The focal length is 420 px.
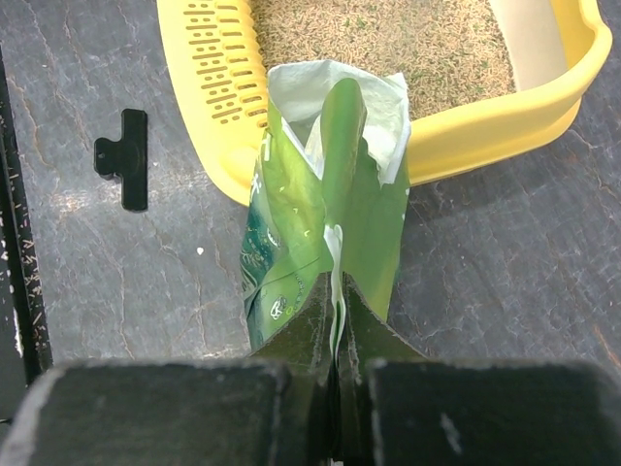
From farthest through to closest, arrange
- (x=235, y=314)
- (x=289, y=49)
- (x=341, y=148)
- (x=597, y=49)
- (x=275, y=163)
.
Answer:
(x=289, y=49) > (x=235, y=314) > (x=597, y=49) > (x=275, y=163) > (x=341, y=148)

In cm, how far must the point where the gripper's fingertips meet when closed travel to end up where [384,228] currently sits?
5.6

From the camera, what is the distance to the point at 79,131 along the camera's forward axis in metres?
0.431

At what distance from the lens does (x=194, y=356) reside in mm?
409

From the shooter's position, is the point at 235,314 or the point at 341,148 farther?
the point at 235,314

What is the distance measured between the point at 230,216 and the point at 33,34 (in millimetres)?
272

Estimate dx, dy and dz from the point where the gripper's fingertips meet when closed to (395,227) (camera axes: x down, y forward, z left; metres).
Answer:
(-0.021, 0.054, -0.033)

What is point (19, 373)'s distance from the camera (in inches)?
15.78

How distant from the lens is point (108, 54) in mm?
442

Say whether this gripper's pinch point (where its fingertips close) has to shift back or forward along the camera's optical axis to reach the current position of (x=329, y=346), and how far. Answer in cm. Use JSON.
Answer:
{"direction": "back", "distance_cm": 6.4}

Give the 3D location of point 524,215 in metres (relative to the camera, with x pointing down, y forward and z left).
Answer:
(-0.019, 0.438, -0.233)

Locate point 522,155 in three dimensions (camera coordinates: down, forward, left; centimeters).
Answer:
(-8.5, 44.5, -23.5)

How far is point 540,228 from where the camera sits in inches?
17.18

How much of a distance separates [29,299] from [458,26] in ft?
1.693

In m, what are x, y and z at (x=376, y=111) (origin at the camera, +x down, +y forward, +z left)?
(-0.067, 0.230, -0.037)

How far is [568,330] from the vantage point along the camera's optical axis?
0.424m

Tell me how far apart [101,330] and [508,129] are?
407 millimetres

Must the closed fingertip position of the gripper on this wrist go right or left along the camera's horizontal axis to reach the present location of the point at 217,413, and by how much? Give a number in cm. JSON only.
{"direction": "left", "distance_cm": 1.6}

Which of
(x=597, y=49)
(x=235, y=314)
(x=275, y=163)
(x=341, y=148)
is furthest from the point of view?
(x=235, y=314)

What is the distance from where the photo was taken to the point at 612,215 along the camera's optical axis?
0.441m

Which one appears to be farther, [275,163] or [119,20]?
[119,20]

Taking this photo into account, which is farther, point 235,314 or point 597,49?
point 235,314

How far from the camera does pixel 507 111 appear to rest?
0.302 metres

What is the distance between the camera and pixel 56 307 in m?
0.410

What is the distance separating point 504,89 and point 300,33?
0.753 feet

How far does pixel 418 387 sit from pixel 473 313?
429 millimetres
